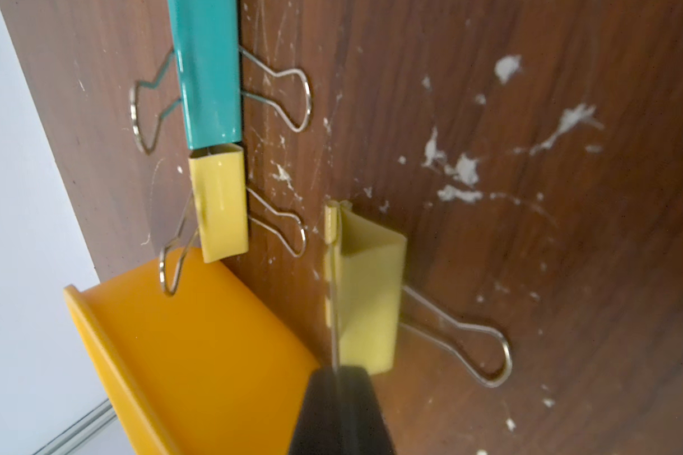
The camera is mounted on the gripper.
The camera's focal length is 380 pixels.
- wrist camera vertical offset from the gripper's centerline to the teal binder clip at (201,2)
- 0.081 metres up
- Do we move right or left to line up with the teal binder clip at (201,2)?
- left
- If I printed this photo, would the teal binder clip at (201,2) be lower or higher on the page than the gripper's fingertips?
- higher
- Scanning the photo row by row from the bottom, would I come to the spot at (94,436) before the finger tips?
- yes
